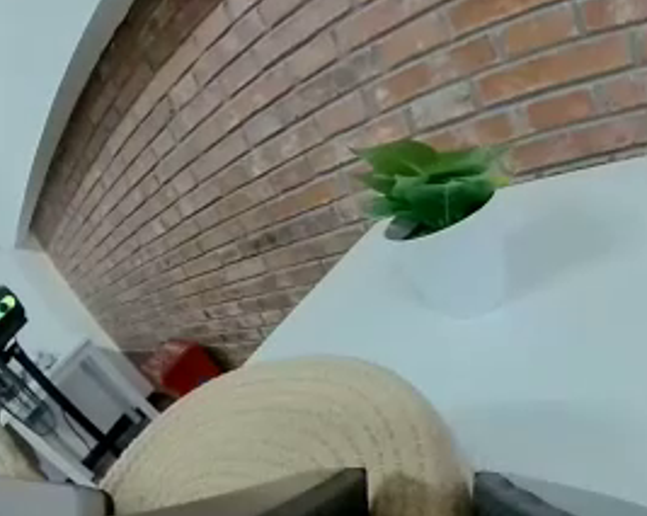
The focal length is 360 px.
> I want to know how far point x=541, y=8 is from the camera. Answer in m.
approx. 0.41 m
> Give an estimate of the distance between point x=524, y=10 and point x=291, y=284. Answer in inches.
approx. 33 in
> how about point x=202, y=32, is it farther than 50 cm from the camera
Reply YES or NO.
YES
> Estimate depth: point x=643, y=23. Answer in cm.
approx. 34 cm
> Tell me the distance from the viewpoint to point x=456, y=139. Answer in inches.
approx. 23 in
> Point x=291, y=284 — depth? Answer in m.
approx. 1.04 m
